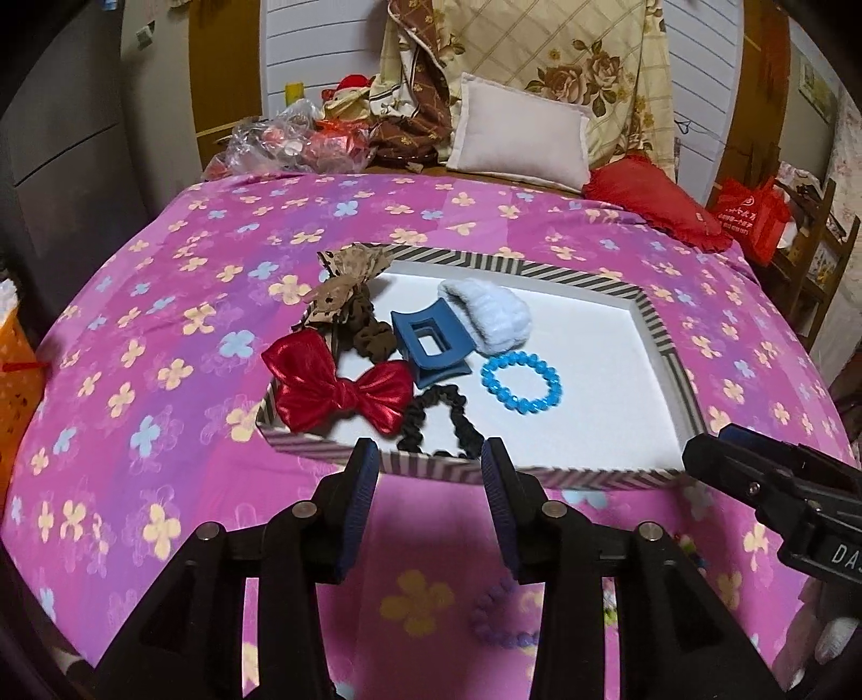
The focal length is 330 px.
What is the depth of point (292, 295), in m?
0.321
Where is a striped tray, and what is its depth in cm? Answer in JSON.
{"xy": [408, 261], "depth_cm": 34.0}
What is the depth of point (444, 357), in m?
0.244
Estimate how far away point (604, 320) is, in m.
0.325
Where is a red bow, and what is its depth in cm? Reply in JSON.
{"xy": [310, 392], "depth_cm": 20.5}
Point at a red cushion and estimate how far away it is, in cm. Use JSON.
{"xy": [630, 183], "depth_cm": 64.4}
